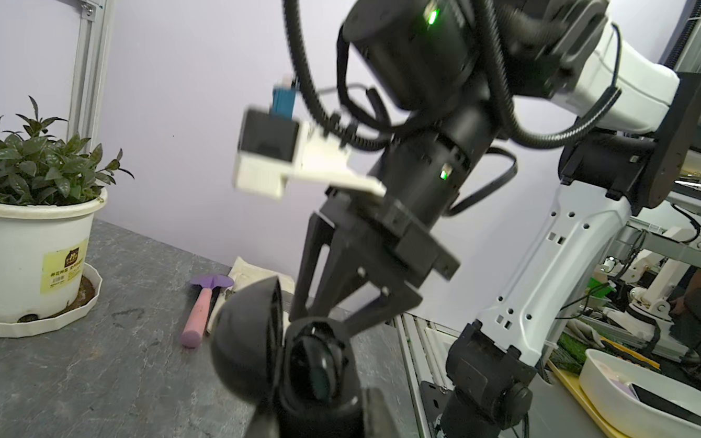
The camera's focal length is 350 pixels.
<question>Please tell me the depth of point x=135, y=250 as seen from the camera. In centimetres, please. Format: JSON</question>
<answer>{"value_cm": 59.6}</answer>
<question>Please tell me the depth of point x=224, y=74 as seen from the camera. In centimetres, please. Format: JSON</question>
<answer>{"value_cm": 65.8}</answer>
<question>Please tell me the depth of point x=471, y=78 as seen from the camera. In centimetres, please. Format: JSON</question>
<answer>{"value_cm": 19.9}</answer>
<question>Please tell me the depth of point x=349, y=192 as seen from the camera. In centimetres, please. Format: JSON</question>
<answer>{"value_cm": 19.7}</answer>
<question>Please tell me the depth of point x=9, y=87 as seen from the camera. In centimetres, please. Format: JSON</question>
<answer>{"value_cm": 50.3}</answer>
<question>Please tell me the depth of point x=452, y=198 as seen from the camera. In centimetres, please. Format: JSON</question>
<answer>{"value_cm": 21.1}</answer>
